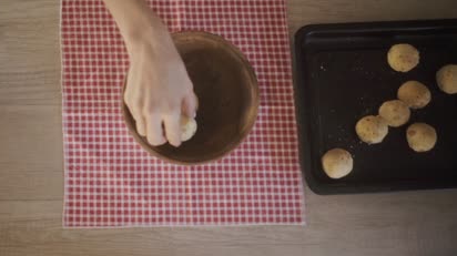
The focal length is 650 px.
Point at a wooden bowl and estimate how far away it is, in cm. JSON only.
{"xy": [214, 100], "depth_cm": 89.3}
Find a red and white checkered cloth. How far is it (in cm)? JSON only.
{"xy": [150, 178], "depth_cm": 92.6}
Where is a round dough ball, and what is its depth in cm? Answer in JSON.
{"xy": [422, 136], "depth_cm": 90.8}
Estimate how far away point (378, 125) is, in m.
0.908
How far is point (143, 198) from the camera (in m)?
0.923
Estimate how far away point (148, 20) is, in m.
0.771
